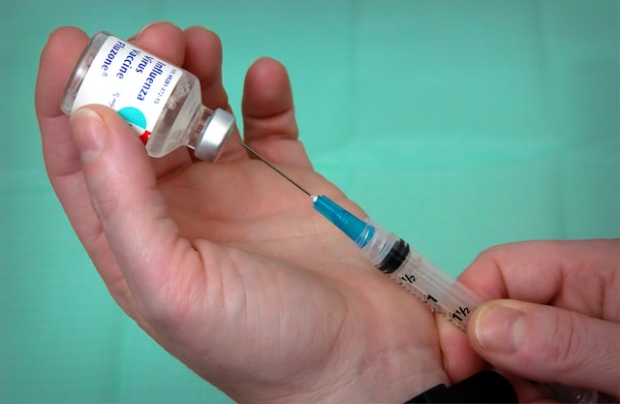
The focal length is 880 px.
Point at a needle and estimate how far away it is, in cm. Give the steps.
Pixel: (274, 168)
Opposite edges: (239, 141), (311, 196)
Size in the image = √((311 − 239)² + (196 − 141)²) = 91 px
Physical size ≈ 2.5 cm
Depth = focal length × physical size / size in the image = 880 × 2.5 / 91 = 24.2 cm
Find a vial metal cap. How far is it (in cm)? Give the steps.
Pixel: (214, 136)
Opposite edges: (201, 159), (226, 111)
Size in the image = √((226 − 201)² + (159 − 111)²) = 54 px
Physical size ≈ 1.3 cm
Depth = focal length × physical size / size in the image = 880 × 1.3 / 54 = 21.2 cm
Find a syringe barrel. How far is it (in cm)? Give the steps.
Pixel: (420, 277)
Opposite edges: (371, 239), (470, 315)
Size in the image = √((470 − 371)² + (315 − 239)²) = 125 px
Physical size ≈ 3.5 cm
Depth = focal length × physical size / size in the image = 880 × 3.5 / 125 = 24.6 cm
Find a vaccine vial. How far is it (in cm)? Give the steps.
Pixel: (148, 97)
Opposite edges: (78, 60), (224, 141)
Size in the image = √((224 − 78)² + (141 − 60)²) = 167 px
Physical size ≈ 4.0 cm
Depth = focal length × physical size / size in the image = 880 × 4.0 / 167 = 21.1 cm
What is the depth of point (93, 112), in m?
0.203
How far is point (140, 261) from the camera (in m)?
0.202
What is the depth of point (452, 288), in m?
0.247
